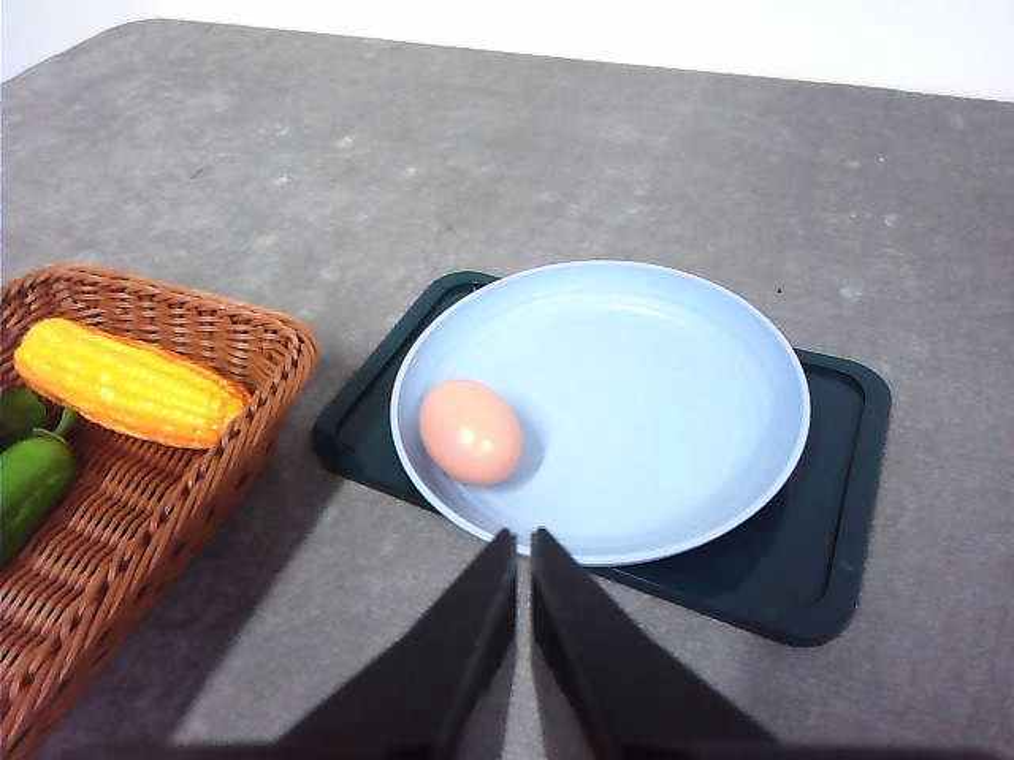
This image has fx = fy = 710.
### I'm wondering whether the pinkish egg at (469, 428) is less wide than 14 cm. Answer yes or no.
Yes

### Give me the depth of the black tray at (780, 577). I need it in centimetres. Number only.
30.3

